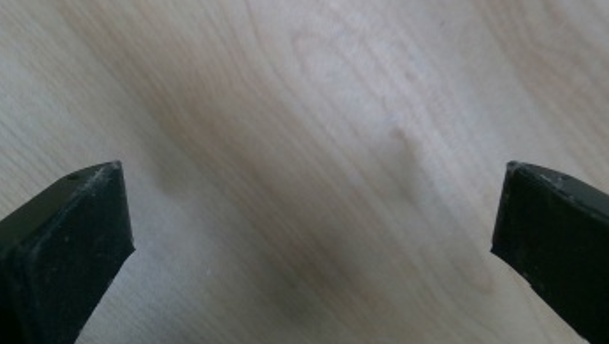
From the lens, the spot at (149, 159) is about 109 millimeters away.
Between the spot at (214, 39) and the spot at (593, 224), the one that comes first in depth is the spot at (593, 224).
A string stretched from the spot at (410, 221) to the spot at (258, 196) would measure 48 millimeters.
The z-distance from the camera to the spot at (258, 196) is 114 millimeters.
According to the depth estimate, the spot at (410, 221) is 121 millimeters from the camera.
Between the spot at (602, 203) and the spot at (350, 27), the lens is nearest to the spot at (602, 203).
